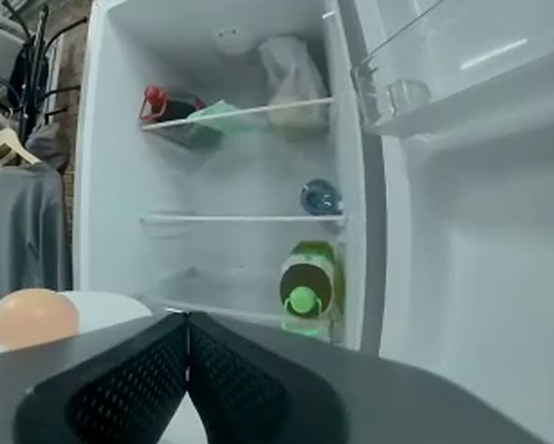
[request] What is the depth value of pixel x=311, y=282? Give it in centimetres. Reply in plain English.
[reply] 45.3cm from the camera.
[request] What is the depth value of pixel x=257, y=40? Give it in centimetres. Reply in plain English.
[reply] 55.0cm from the camera.
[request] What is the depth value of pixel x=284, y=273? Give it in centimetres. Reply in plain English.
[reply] 47.4cm from the camera.
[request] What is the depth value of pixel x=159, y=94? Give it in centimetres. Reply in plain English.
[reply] 47.0cm from the camera.
